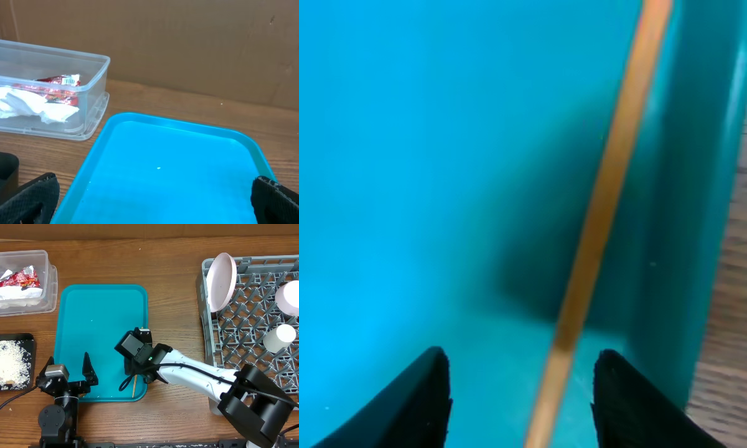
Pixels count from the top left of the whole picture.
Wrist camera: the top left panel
What's the camera depth reading for the tray located at (x=168, y=168)?
Answer: Around 0.329 metres
From the camera's point of view, is the spot at pixel (x=200, y=132) or the spot at pixel (x=202, y=163) farther away?
Answer: The spot at pixel (x=200, y=132)
Give me the range from the camera to the spot at pixel (x=205, y=200).
Answer: Around 0.284 metres
Is the distance from the camera to the spot at pixel (x=56, y=78) greater than the distance to the spot at pixel (x=279, y=162)?
Answer: Yes
Tell me how far into the scene the spot at pixel (x=145, y=140) sits, measured from the camera.
Answer: Around 0.383 metres
How far away from the viewer does the spot at pixel (x=17, y=86) sit?
Answer: Around 0.319 metres
How far is the spot at pixel (x=279, y=162) away from the tray located at (x=168, y=168)?
Answer: Around 0.227 metres
